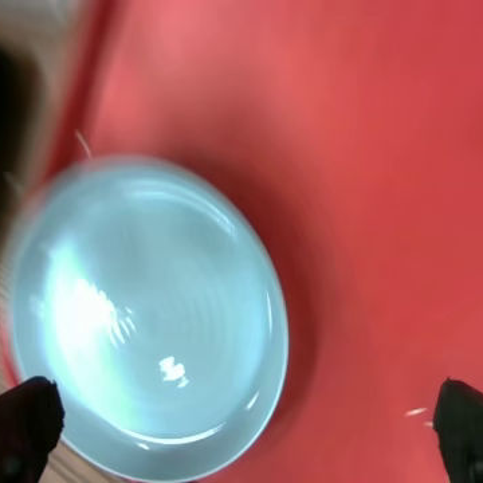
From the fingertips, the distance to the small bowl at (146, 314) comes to 18 centimetres.
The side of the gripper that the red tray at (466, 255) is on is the right.
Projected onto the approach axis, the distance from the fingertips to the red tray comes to 11 centimetres.
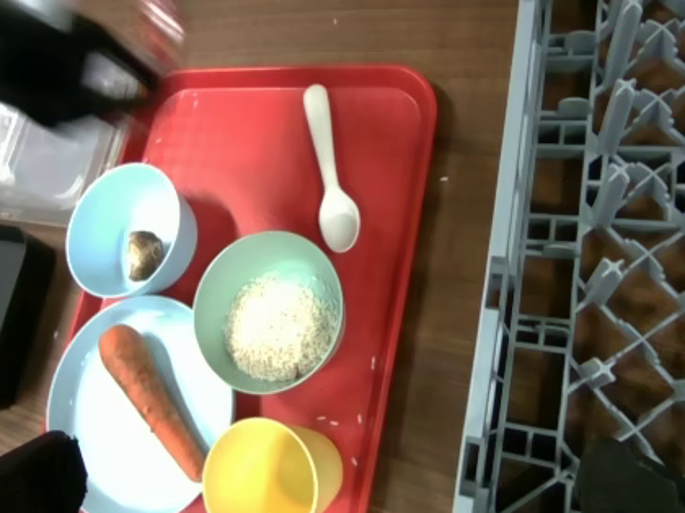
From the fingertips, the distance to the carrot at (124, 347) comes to 37 centimetres.
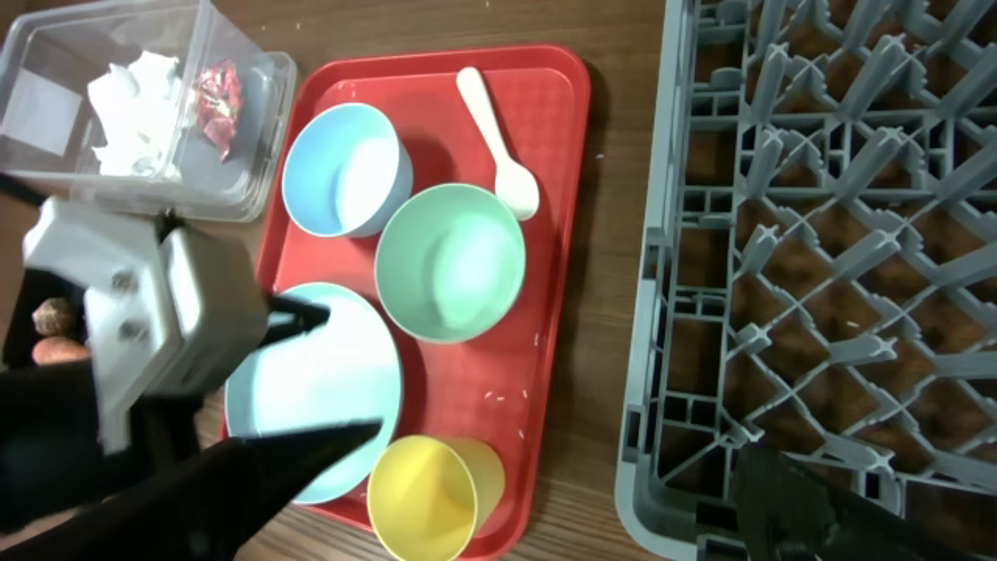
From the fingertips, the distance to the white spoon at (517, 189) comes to 33 centimetres.
